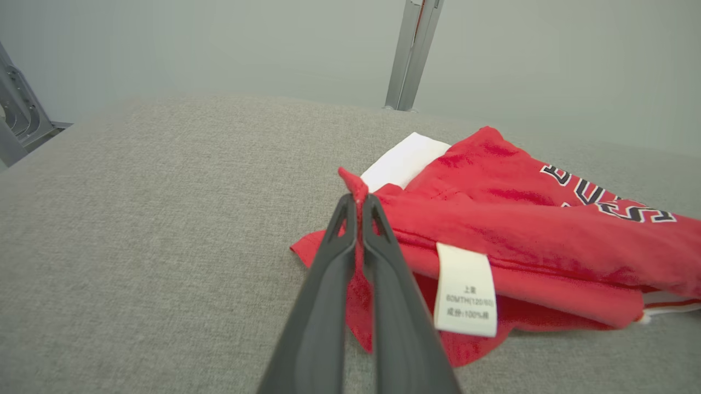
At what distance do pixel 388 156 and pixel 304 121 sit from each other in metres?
0.122

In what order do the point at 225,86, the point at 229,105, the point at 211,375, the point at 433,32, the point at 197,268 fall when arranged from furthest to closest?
1. the point at 225,86
2. the point at 433,32
3. the point at 229,105
4. the point at 197,268
5. the point at 211,375

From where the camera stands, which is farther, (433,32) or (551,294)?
(433,32)

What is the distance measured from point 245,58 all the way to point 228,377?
0.661 m

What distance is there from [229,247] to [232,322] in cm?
4.9

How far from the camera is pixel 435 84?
65.4cm

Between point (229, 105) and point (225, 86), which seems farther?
point (225, 86)

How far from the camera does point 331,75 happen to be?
2.113ft

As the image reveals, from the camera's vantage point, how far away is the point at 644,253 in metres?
0.142

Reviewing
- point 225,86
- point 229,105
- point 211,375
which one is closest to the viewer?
point 211,375

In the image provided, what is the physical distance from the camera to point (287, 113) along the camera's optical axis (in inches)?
12.88

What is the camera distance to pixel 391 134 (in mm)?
312

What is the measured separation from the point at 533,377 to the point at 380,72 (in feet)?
2.051

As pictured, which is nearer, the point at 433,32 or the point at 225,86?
the point at 433,32

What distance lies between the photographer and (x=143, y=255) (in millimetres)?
164

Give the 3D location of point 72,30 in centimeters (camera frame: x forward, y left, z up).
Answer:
(58.2, 65.4, 35.9)

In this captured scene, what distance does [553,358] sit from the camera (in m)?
0.148

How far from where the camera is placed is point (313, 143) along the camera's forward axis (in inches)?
10.87

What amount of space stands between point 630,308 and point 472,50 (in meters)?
0.606

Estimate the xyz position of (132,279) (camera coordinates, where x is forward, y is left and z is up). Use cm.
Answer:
(15.2, 13.0, -5.7)

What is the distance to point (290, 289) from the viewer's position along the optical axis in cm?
16.0

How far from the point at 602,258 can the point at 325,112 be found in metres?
0.297

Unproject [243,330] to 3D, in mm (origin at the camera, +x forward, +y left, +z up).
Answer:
(141, 58, -78)
